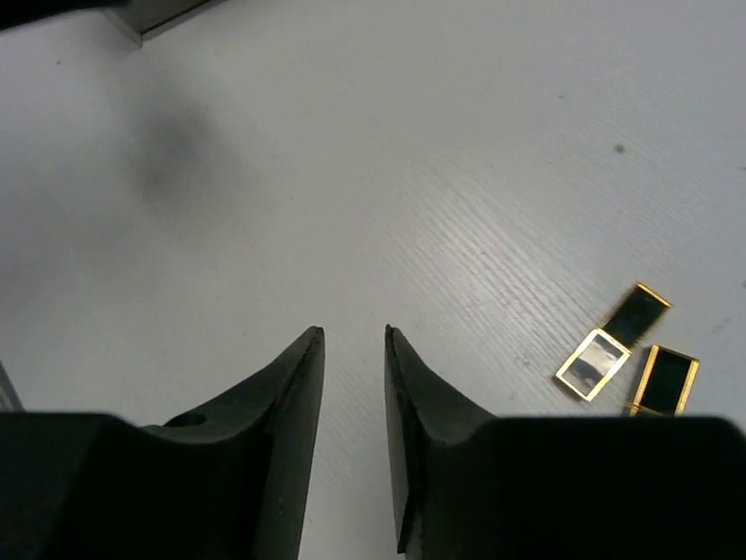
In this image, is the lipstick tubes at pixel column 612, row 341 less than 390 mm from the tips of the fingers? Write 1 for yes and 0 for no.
1
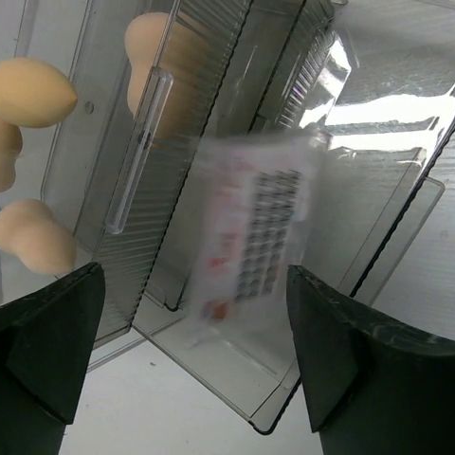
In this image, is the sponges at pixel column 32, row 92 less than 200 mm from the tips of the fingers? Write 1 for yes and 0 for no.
1
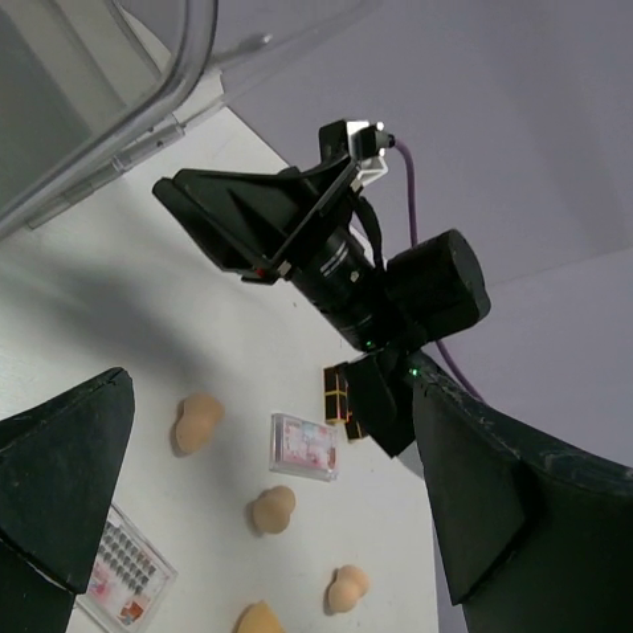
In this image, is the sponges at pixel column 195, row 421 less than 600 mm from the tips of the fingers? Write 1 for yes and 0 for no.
1
